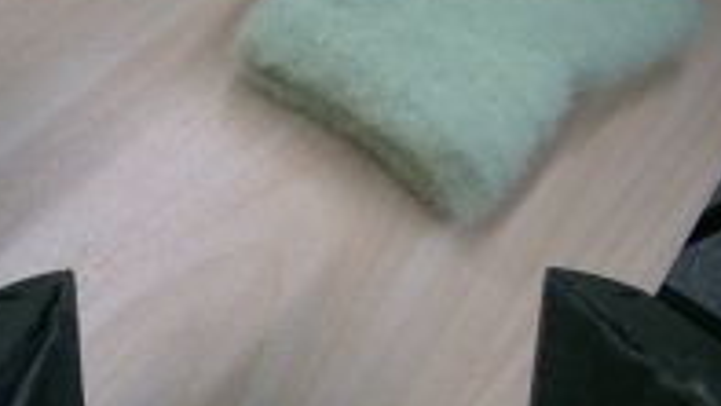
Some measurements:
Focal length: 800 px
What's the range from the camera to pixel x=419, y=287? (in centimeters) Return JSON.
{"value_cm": 14.8}
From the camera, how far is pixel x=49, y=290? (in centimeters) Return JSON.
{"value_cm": 8.2}
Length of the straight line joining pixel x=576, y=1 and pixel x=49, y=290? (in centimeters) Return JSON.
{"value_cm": 12.8}
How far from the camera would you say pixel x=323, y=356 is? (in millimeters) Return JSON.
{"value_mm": 134}
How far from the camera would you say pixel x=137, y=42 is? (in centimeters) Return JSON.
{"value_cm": 15.5}
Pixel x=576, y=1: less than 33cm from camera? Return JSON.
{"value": true}
